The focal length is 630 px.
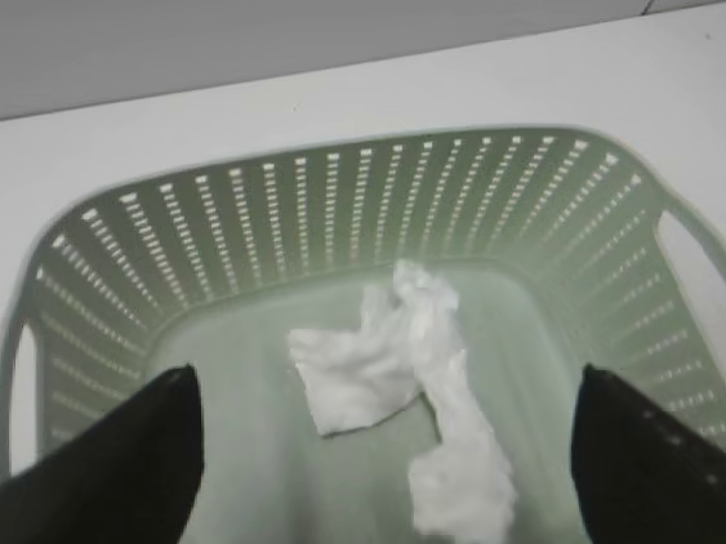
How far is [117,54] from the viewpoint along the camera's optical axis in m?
0.371

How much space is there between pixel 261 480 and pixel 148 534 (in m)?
0.199

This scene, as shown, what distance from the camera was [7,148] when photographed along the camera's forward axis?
1.146 ft

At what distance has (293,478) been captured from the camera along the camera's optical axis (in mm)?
291

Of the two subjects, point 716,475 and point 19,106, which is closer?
point 716,475

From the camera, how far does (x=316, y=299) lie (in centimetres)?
33.7

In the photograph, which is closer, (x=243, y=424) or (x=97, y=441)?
(x=97, y=441)

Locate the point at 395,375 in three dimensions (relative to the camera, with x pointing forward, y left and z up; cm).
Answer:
(31.3, -1.6, -5.1)

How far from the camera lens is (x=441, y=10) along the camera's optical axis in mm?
413

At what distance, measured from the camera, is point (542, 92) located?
16.02 inches

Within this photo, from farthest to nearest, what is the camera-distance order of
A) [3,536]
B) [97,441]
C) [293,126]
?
[293,126]
[97,441]
[3,536]

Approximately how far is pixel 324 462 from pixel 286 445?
0.062ft

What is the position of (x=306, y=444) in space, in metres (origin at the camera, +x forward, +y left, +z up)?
(0.298, 0.026, -0.079)

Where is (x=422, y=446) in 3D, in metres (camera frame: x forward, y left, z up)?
(0.302, -0.028, -0.082)

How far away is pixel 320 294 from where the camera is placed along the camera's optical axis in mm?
339

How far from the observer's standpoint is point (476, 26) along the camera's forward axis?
0.432 metres

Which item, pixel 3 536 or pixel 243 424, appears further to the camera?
pixel 243 424

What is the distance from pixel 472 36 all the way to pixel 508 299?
20.0 cm

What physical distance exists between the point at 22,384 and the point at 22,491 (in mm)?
263

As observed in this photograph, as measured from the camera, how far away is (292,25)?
1.277ft

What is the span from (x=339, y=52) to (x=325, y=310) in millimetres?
186

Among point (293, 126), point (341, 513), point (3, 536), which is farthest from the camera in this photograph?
point (293, 126)

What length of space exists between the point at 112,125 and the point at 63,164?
3.4 centimetres
